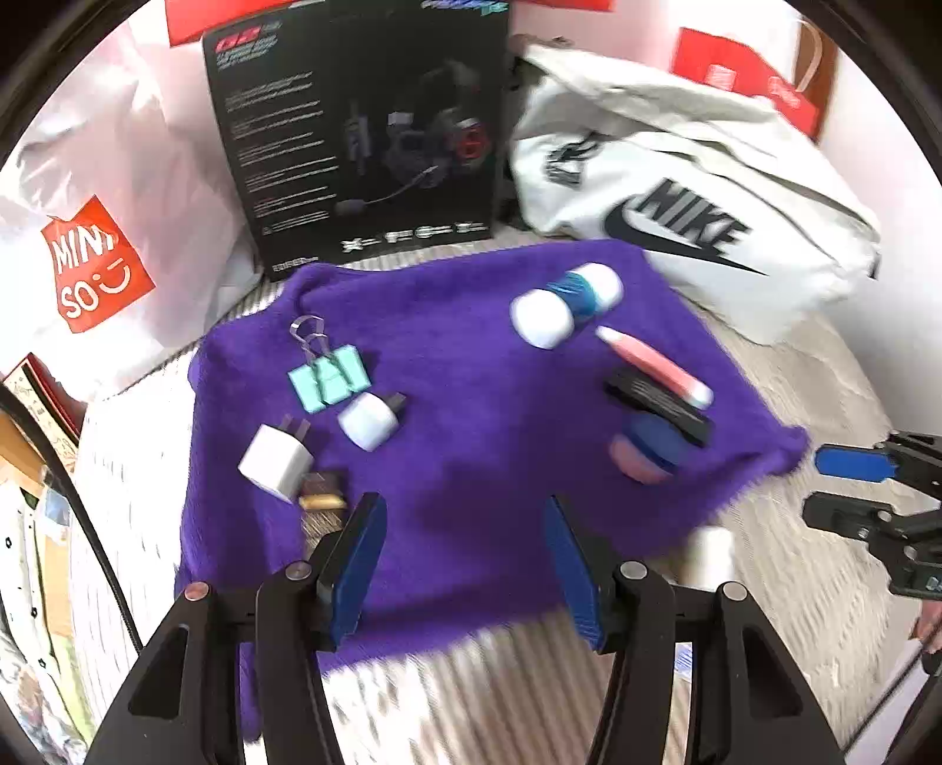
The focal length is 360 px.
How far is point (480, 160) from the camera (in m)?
0.237
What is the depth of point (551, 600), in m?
0.152
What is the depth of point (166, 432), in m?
0.197
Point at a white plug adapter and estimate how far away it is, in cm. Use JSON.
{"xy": [371, 418], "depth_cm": 18.0}
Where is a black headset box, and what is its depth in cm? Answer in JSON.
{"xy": [365, 130], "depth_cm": 19.0}
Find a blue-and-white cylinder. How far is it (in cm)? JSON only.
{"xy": [566, 306], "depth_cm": 21.0}
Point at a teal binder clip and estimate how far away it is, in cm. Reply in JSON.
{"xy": [330, 377], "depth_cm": 19.9}
